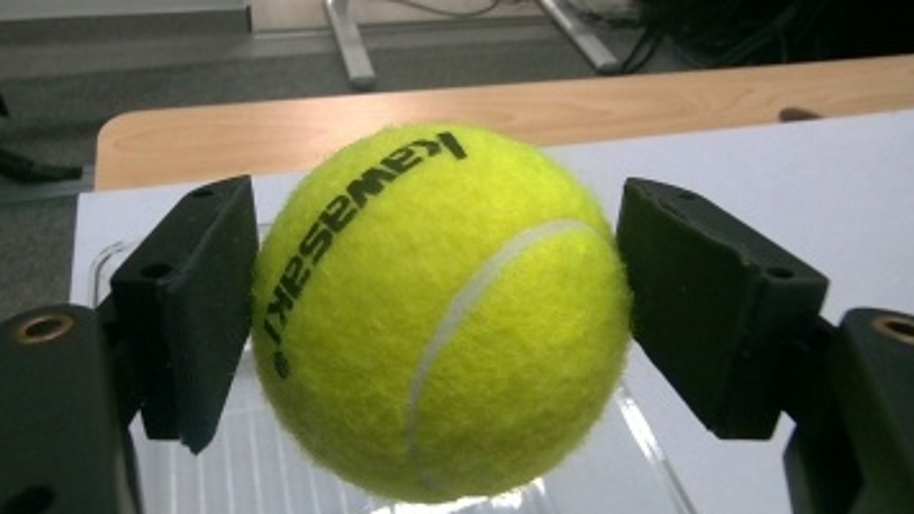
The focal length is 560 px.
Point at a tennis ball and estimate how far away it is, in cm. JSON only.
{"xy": [442, 296], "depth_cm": 6.7}
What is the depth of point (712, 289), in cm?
8.1
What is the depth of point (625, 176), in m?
0.362
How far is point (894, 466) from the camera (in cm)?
5.3
